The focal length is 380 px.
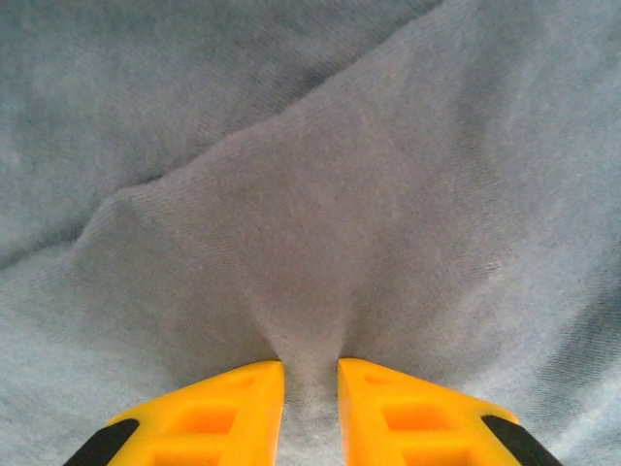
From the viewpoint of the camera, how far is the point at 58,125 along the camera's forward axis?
0.061 m

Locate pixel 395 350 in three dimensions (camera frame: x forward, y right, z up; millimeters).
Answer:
(89, 21, -27)

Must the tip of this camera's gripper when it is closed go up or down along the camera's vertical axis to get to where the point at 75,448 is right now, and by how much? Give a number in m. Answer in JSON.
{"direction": "down", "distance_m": 0.022}

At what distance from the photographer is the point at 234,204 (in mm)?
69

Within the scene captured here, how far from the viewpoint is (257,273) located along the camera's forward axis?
0.077 m

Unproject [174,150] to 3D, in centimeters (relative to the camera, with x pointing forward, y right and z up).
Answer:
(6.4, -2.2, 1.4)

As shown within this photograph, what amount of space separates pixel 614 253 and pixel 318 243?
63 millimetres

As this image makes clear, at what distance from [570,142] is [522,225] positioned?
1.7cm

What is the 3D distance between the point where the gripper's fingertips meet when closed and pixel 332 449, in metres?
0.025

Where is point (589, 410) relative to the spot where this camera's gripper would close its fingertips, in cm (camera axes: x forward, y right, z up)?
(1.0, 7.7, -1.3)

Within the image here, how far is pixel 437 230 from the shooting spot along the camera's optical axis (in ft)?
0.243

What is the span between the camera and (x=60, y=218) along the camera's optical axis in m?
0.069

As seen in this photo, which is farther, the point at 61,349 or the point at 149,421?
the point at 61,349

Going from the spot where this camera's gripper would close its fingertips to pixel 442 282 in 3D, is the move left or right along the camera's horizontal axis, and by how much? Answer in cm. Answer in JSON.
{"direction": "right", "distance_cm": 2.8}

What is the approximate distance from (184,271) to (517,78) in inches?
2.70

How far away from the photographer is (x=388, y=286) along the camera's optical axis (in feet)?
0.263

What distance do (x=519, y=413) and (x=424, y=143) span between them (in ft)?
0.271

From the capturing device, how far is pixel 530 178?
0.070 metres

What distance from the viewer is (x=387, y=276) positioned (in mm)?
79

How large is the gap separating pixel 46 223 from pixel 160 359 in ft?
0.125

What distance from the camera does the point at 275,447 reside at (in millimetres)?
88

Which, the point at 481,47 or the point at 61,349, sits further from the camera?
the point at 61,349

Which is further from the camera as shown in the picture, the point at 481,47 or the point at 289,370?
the point at 289,370

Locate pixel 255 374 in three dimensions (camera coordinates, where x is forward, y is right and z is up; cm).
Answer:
(7.9, -1.0, -2.9)
